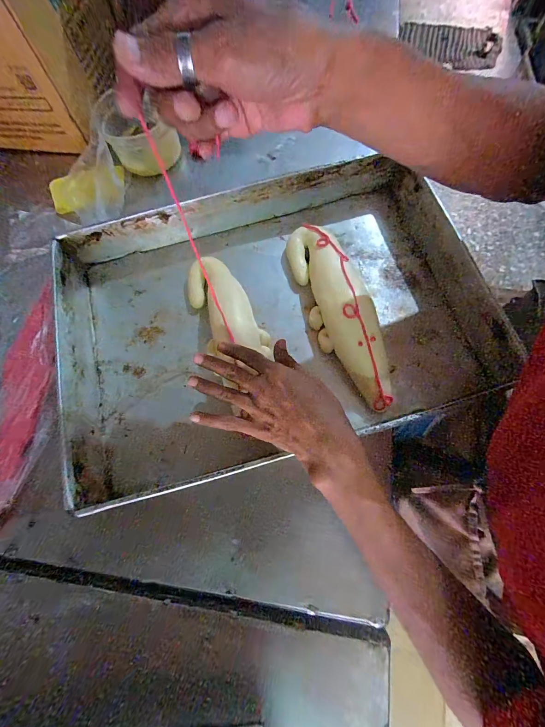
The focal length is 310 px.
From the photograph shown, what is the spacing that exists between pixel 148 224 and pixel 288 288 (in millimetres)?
219

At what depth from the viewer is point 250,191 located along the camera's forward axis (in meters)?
0.433

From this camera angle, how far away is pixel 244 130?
0.240m

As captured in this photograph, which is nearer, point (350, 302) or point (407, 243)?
point (350, 302)

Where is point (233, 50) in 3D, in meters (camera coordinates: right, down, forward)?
(-0.022, -0.176, 0.172)

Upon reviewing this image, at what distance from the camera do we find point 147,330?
1.419 ft

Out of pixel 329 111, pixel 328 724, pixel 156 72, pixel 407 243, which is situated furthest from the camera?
pixel 407 243

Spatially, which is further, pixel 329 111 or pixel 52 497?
pixel 52 497

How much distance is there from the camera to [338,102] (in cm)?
20.9

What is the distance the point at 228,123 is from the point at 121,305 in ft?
1.059

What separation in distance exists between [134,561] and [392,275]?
1.618 ft

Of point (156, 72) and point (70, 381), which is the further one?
point (70, 381)

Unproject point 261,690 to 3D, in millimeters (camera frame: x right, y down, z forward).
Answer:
(-12, 344, 322)

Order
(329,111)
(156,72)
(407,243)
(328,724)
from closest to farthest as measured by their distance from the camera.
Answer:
(156,72) < (329,111) < (328,724) < (407,243)

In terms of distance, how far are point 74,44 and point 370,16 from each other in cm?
61.1

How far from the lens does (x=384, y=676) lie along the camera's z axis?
0.303 meters

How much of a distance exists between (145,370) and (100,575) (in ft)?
0.790

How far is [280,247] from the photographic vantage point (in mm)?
464

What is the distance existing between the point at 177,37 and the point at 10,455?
424 millimetres

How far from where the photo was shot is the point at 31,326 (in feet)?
1.393

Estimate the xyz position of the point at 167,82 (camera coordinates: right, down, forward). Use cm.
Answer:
(-6.3, -16.9, 18.4)

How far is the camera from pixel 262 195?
0.443 m

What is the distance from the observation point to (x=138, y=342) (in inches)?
16.86
